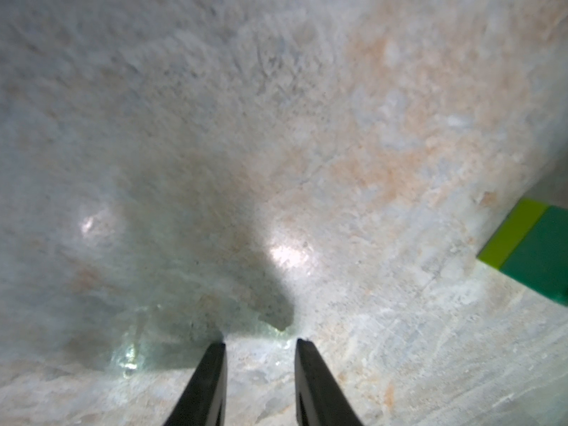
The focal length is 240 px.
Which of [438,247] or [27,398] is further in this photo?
[438,247]

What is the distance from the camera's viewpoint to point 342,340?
0.377 ft

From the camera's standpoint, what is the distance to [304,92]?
0.066 metres

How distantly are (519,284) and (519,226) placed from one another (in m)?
0.052

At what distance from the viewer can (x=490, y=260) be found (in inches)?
4.77

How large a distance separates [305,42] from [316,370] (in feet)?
0.288

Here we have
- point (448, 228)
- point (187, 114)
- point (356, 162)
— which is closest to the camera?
point (187, 114)

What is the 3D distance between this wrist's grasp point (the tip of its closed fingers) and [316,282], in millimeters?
34

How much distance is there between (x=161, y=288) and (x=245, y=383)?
0.062 m

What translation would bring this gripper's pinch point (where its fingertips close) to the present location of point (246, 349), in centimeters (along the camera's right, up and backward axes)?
(-0.6, 0.0, -0.2)

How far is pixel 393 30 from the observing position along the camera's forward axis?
0.069 m

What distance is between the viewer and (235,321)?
0.290 feet

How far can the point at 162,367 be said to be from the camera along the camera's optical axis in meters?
0.085

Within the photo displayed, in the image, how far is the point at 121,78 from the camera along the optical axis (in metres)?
0.051

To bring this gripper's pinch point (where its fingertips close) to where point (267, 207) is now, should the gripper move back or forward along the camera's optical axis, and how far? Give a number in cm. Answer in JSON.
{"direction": "back", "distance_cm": 1.8}

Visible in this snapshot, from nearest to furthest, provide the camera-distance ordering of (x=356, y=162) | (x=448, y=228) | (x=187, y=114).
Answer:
(x=187, y=114)
(x=356, y=162)
(x=448, y=228)

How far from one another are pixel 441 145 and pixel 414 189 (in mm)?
16

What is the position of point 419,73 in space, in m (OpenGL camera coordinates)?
(0.040, 0.039, -0.076)

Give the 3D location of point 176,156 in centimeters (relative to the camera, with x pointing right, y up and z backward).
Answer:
(-2.9, 1.4, -6.1)

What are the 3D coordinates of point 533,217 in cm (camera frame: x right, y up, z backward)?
(10.7, -0.2, -11.5)

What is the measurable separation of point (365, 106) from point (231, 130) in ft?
0.133

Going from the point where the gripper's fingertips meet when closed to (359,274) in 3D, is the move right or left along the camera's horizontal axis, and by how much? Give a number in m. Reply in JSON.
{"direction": "right", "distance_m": 0.040}

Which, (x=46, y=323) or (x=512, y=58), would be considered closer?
(x=46, y=323)

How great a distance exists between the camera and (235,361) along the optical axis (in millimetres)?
97

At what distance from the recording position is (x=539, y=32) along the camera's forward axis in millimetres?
85

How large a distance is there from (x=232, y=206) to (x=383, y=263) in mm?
69
